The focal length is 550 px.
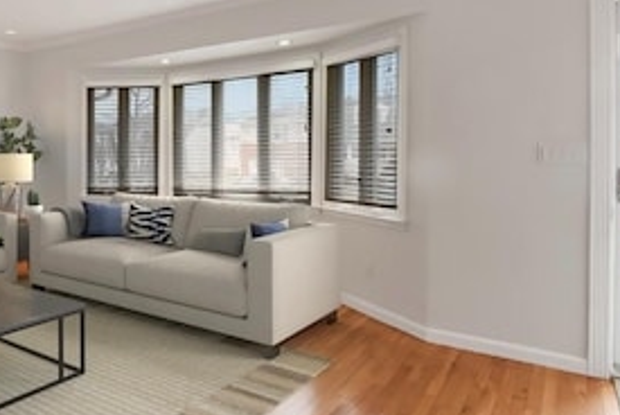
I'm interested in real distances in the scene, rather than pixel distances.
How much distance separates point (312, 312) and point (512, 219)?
1.30 m

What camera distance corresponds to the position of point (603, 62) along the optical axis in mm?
3413

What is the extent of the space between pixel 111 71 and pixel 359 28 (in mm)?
2687

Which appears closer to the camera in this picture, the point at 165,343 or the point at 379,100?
the point at 165,343

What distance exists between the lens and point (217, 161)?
17.8 feet

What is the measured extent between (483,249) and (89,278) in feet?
8.79

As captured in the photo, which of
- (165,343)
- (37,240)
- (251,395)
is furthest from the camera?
(37,240)

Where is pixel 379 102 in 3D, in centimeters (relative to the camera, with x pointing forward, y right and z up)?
(438, 45, 81)

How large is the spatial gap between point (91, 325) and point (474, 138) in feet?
8.97

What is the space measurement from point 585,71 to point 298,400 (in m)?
2.33

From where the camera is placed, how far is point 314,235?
3.83 m

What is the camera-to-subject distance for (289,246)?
11.6 ft

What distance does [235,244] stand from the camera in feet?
13.0

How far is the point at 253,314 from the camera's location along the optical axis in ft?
11.2

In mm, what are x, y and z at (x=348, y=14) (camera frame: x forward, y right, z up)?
(3977, 221, 1370)

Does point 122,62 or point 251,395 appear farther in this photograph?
point 122,62

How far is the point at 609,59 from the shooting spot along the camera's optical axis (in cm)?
341

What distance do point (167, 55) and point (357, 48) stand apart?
5.57 ft

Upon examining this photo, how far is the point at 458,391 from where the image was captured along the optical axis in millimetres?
3243

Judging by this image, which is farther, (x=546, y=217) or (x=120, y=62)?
(x=120, y=62)

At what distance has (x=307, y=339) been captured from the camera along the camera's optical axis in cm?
382

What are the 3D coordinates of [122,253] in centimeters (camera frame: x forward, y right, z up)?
(394, -142, -35)

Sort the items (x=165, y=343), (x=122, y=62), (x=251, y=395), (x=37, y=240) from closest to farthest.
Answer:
1. (x=251, y=395)
2. (x=165, y=343)
3. (x=37, y=240)
4. (x=122, y=62)
